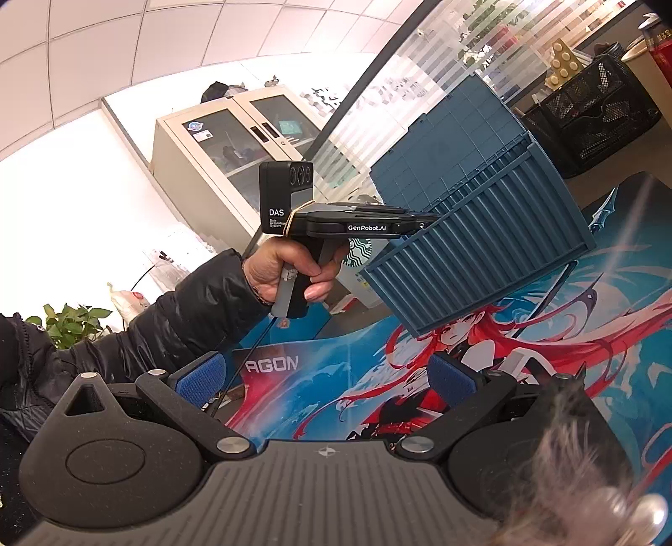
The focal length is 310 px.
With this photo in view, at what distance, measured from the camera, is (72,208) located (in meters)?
1.248

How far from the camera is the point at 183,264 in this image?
1201mm

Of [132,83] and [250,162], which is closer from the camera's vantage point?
[250,162]

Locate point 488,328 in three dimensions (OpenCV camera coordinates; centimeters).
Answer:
(13.8, 4.2, 23.5)

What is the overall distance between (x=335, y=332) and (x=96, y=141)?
6.208 ft

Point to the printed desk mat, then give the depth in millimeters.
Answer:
[567,336], 148 millimeters

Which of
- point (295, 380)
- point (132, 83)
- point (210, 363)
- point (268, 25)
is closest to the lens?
point (210, 363)

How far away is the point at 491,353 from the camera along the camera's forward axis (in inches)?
8.08

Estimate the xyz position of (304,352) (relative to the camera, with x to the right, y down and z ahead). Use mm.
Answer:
(-38, 148, 617)

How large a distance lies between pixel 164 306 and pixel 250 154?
1.158m

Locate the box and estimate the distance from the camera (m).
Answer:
(483, 248), 0.244 m

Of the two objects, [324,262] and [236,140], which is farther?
[236,140]

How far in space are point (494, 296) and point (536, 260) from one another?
5.6 centimetres

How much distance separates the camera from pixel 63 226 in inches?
47.12

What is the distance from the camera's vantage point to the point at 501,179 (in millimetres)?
206

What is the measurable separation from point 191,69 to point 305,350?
8.261 feet

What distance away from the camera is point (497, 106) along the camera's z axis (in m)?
0.271

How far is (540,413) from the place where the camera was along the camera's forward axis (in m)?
0.056

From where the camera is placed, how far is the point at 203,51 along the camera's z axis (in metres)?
1.889
